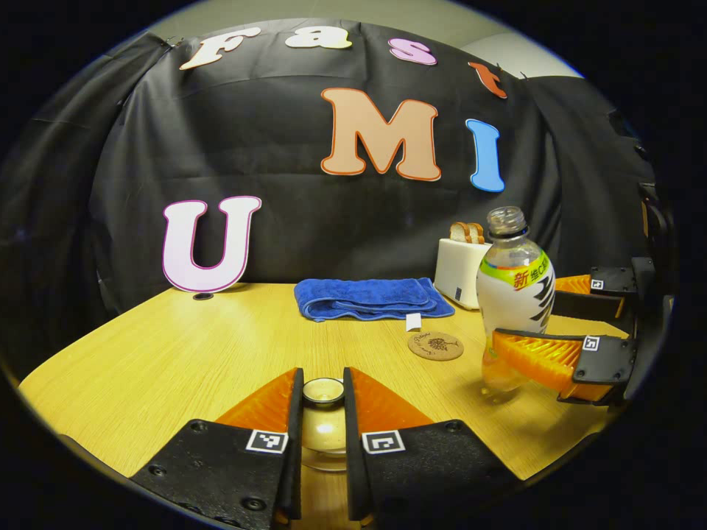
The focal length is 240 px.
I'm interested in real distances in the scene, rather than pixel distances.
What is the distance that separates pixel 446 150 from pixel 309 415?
77.9 cm

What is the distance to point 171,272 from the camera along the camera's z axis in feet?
1.644

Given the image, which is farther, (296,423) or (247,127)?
(247,127)

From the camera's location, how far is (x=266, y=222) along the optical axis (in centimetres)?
60.0

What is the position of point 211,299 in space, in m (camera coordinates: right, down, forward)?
(-0.329, 0.093, 0.474)

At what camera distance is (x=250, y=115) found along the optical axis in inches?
19.93

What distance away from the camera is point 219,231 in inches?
23.13

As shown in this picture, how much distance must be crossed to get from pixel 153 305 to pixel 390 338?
506 millimetres

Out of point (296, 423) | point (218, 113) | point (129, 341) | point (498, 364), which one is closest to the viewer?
point (296, 423)

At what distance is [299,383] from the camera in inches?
5.09

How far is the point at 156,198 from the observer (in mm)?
493

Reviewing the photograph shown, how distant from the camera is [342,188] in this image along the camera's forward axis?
0.596 m

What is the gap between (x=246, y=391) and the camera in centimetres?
19.6

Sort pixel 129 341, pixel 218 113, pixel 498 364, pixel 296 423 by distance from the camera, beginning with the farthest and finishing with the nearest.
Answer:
pixel 218 113
pixel 129 341
pixel 498 364
pixel 296 423

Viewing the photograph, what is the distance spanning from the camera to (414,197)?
0.634 metres

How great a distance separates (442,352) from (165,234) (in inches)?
29.59

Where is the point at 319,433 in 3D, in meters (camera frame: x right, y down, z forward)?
(-0.014, 0.103, 0.096)

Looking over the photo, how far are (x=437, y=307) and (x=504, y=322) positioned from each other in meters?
0.355

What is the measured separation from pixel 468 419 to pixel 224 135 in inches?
33.19

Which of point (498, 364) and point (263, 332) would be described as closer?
point (498, 364)

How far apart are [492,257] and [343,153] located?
1.758ft

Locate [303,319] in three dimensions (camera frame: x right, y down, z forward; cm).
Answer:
(-9.0, 11.4, 41.1)
